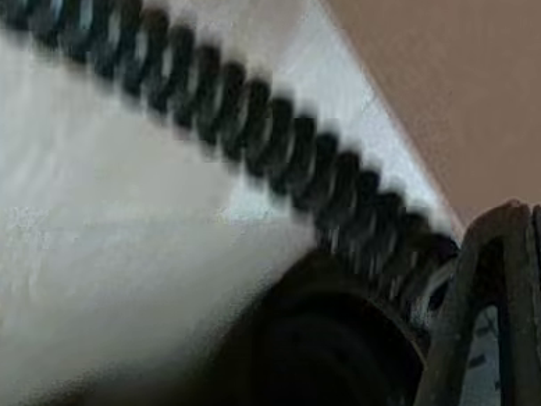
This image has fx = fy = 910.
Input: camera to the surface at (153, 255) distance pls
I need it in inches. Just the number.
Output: 14.5
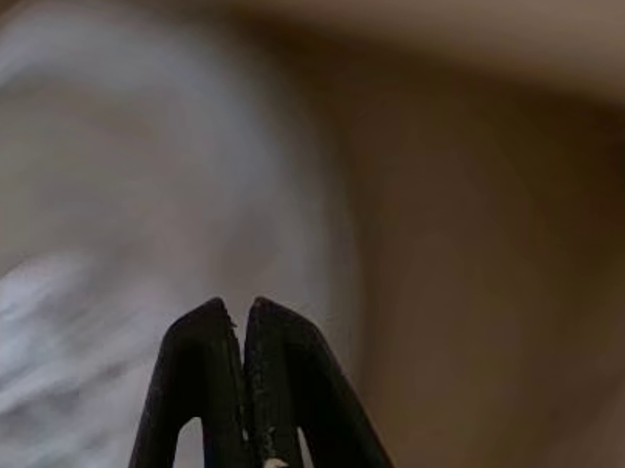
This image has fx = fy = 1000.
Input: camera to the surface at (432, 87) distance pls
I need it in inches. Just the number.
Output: 10.3
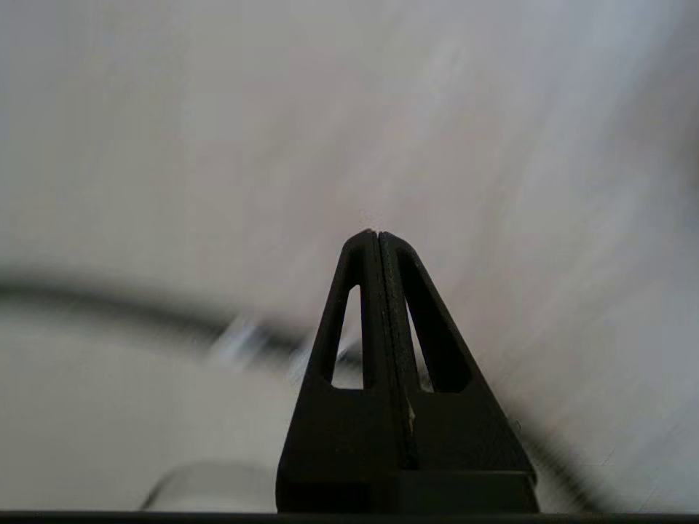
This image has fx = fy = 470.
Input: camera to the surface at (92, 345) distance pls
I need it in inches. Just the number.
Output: 15.1
